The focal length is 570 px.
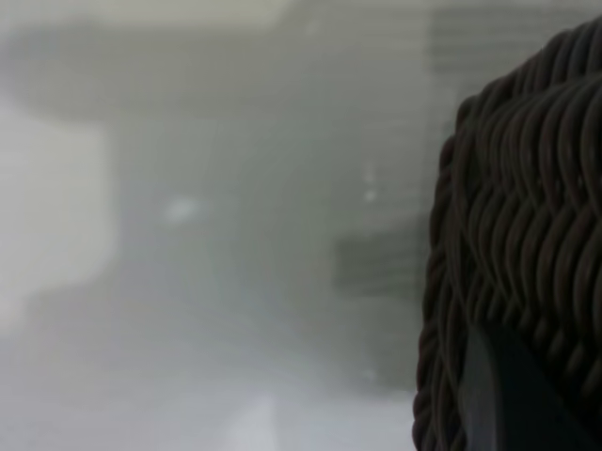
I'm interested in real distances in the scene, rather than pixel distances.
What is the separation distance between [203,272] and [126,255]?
0.087ft

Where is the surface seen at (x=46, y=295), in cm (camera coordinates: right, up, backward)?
(-8.6, -2.1, -19.1)

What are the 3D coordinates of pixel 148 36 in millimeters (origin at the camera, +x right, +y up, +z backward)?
(-51, 63, -187)

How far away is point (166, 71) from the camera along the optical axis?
19.0cm

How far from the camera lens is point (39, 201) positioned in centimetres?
18.7

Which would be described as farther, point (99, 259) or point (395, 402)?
point (395, 402)

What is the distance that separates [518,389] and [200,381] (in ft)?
0.454

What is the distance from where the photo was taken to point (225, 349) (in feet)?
0.689

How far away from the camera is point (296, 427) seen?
22.2 cm

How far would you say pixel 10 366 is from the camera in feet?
0.629

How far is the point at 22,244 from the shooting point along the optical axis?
18.7 centimetres

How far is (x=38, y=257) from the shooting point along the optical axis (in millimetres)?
189

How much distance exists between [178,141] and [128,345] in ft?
0.239

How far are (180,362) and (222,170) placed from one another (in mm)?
70

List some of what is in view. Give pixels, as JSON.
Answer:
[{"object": "weave", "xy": [527, 187]}]

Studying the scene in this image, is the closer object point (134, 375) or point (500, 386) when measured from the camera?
point (500, 386)

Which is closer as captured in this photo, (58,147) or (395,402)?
(58,147)

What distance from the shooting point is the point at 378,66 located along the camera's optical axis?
0.663 feet
